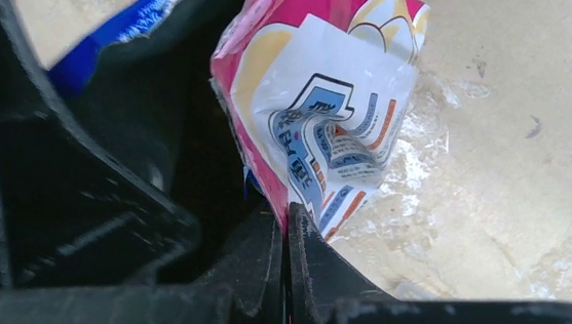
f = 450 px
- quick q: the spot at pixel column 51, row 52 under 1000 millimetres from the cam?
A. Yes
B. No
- A
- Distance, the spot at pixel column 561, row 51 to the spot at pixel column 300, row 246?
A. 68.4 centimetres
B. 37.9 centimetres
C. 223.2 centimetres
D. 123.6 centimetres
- B
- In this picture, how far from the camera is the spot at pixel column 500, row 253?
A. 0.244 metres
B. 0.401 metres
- B
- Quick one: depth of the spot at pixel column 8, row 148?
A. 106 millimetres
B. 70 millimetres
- A
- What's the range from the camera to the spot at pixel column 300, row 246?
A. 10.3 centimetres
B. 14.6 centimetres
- A
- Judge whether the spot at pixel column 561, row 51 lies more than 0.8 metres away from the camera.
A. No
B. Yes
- A
